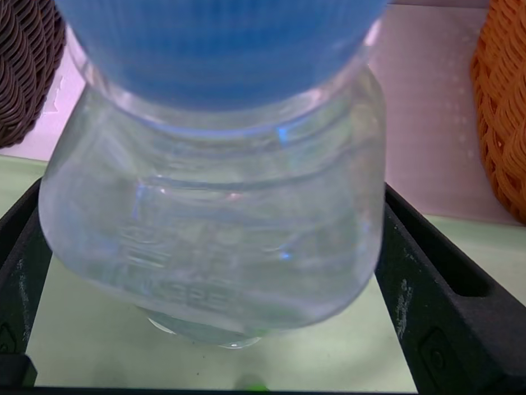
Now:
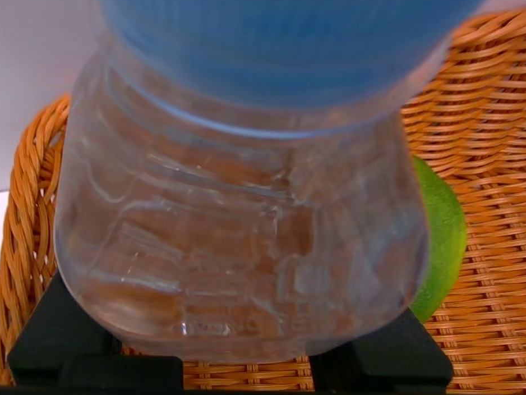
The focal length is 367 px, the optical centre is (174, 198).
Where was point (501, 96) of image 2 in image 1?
out of view
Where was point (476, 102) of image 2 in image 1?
out of view
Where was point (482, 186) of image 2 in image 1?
out of view
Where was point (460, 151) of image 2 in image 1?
out of view
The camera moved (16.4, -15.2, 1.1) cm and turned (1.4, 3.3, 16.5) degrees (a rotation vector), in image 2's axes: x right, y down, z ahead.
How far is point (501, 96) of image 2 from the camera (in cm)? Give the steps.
In image 1: out of view, so can't triangulate
Depth by eye: about 19.0 cm
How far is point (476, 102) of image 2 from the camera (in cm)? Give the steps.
In image 1: out of view, so can't triangulate
Depth by eye: about 19.3 cm
